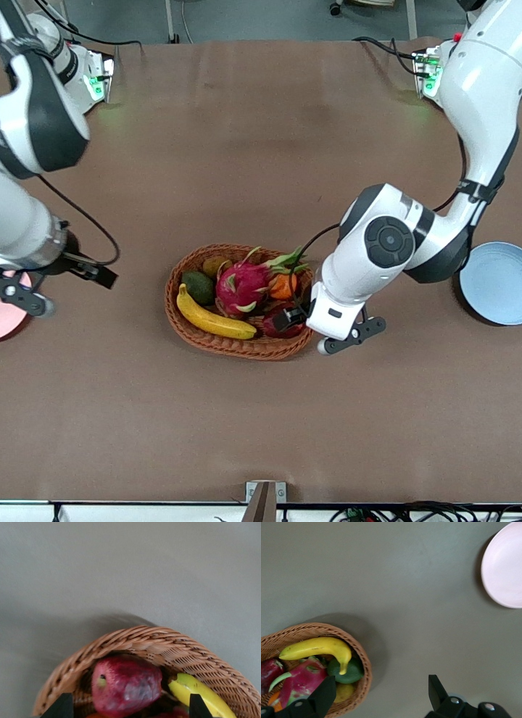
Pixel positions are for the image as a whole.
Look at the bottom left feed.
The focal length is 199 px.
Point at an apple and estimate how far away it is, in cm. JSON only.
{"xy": [125, 684], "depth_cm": 20.6}
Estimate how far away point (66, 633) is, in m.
0.253
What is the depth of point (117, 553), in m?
0.252
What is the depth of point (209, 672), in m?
0.276
